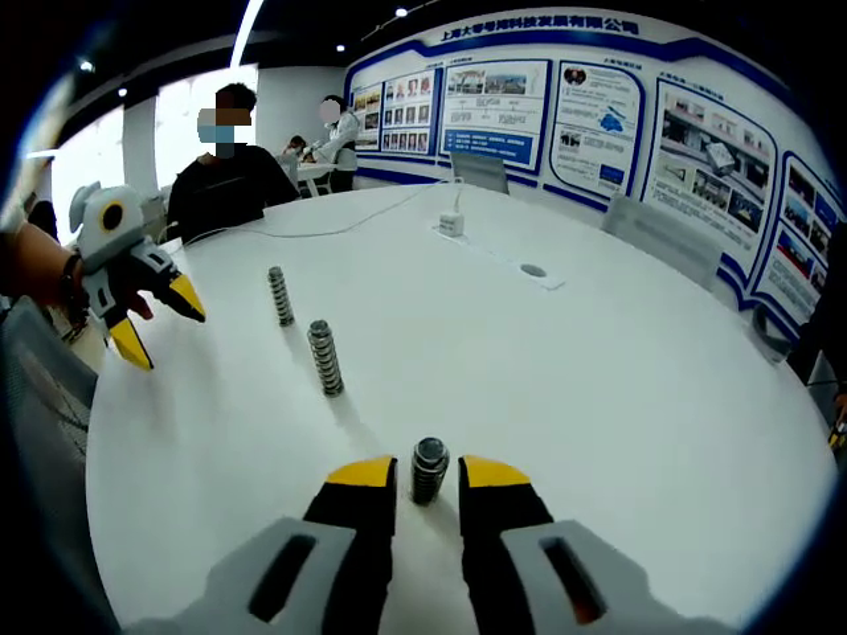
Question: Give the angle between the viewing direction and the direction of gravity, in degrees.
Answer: 55°

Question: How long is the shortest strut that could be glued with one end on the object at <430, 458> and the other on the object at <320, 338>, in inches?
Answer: 3.4 in

